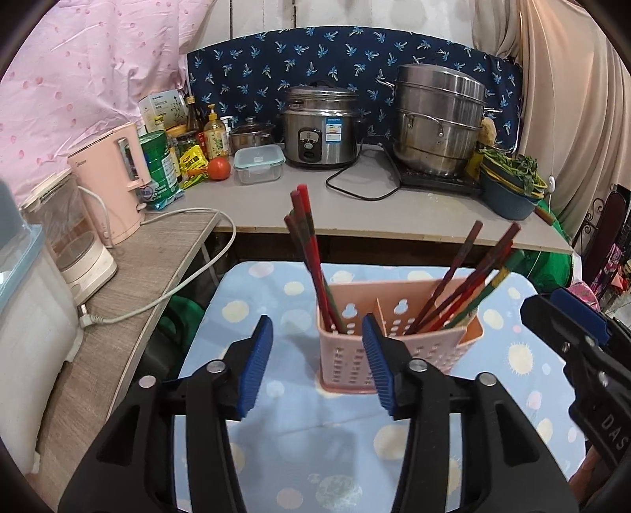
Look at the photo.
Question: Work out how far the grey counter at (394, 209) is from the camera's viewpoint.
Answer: 55.2 cm

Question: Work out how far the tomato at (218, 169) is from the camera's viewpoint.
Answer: 66.8 cm

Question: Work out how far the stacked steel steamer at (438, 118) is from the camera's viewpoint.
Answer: 49.3 cm

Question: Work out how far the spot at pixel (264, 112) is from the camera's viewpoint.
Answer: 88.6 cm

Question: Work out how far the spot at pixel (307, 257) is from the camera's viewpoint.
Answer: 19.0 cm

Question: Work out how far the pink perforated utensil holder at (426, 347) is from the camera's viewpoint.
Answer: 19.7 cm

